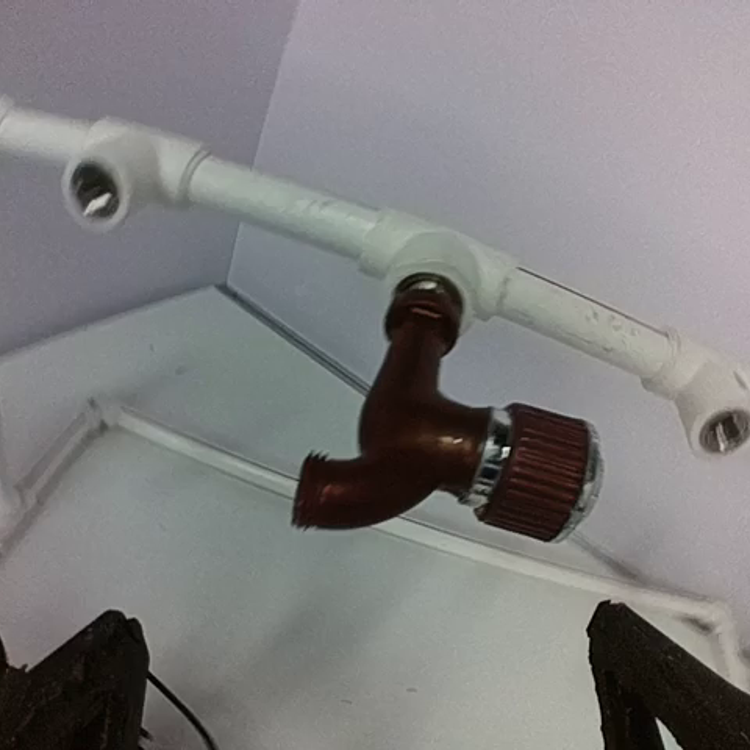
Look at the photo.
For someone facing the camera, would it be right to tell them the dark reddish-brown faucet is on their left compared to the fitting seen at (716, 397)?

No.

Which of the dark reddish-brown faucet or the fitting could be slid left, as the camera sees it, without getting any closer to the other?

The dark reddish-brown faucet.

If the only one of the fitting and the dark reddish-brown faucet left unmoved is the one nearest the lens, is the fitting left unmoved?

No.

